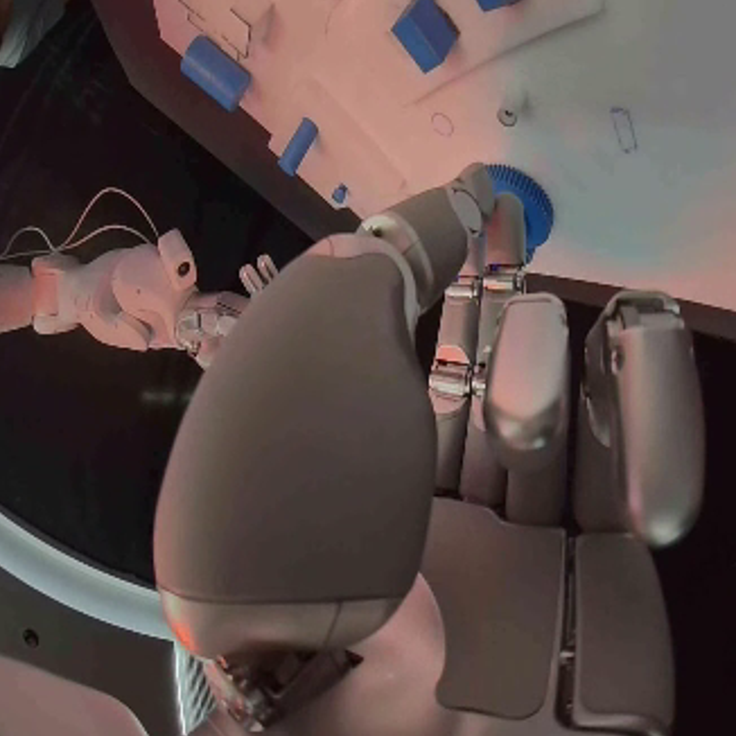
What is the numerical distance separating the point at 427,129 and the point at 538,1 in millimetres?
107

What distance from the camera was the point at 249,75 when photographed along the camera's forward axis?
0.685 ft

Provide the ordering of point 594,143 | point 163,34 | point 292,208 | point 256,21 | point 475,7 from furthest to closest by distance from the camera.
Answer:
point 292,208
point 163,34
point 256,21
point 594,143
point 475,7

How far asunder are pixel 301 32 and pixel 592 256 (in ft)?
0.73

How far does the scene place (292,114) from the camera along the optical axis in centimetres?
22.7

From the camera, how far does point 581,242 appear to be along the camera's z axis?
0.16 metres

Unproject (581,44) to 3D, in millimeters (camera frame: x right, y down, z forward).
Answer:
(76, -92, 66)

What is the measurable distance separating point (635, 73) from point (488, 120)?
0.08m

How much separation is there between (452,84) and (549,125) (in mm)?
52

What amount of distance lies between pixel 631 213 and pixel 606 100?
0.193 ft

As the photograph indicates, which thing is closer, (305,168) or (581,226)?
(581,226)

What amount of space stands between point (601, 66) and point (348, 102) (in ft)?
0.54

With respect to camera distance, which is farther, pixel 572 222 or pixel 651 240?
pixel 572 222

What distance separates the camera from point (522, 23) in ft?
0.23

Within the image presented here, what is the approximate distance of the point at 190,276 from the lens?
0.33 m

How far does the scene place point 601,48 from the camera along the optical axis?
6.2 centimetres

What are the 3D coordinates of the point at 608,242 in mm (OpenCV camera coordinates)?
(144, -57, 140)

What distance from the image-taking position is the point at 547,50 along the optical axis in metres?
0.08

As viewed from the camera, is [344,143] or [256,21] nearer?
[256,21]

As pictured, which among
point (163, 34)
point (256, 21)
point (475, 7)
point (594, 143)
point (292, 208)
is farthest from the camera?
point (292, 208)

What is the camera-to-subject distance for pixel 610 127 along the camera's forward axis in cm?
8.5

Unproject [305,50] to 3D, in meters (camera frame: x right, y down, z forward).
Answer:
(-0.046, -0.164, 0.154)

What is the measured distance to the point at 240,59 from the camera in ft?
0.64
